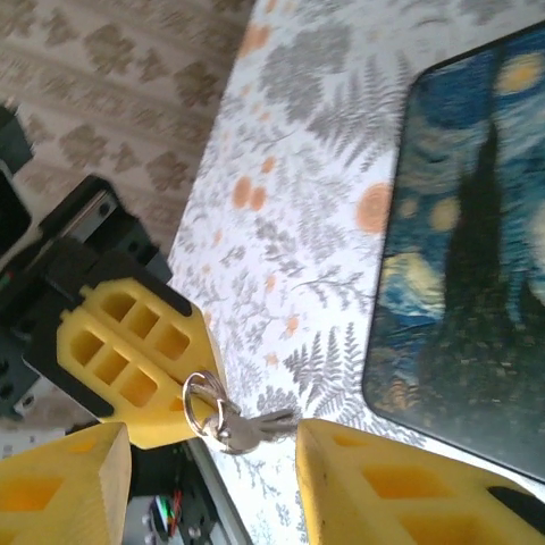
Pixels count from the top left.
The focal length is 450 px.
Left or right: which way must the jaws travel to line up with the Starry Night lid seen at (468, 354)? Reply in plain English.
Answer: In this image, the Starry Night lid seen at (468, 354) sits on the gripper's right.
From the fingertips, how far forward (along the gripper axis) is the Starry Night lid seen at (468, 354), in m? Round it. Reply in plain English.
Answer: The Starry Night lid seen at (468, 354) lies ahead of the gripper tips, along the gripper axis, by 0.08 m.
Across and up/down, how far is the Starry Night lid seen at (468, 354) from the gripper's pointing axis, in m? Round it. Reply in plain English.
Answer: To center the Starry Night lid seen at (468, 354) on the tool axis, the gripper moves 0.11 m right and 0.04 m down.
